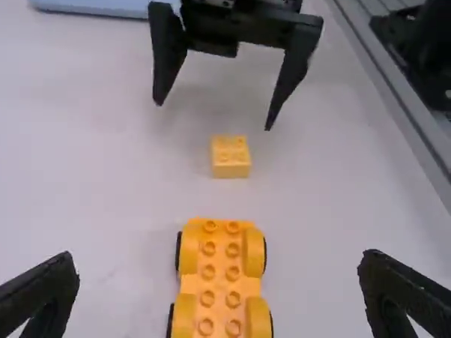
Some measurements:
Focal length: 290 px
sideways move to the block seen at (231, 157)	Right 1.2 cm.
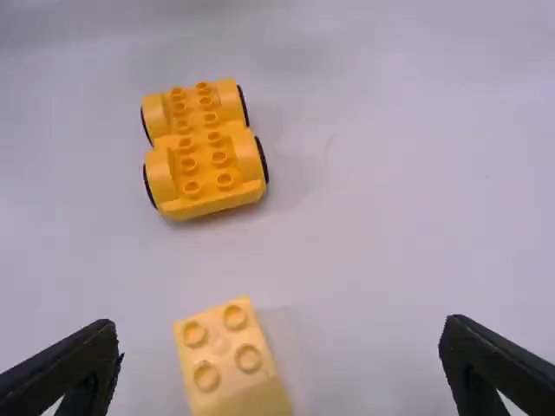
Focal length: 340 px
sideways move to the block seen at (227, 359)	Left 1.9 cm.
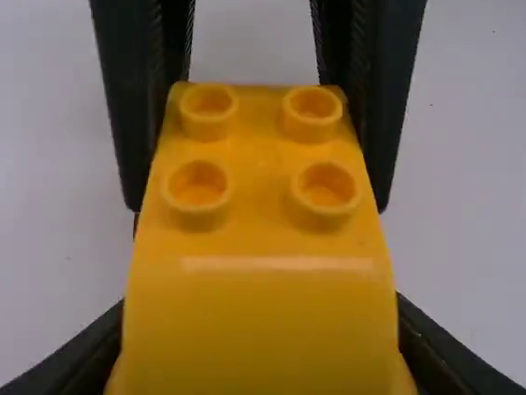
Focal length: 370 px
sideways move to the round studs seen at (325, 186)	Right 1.0 cm.
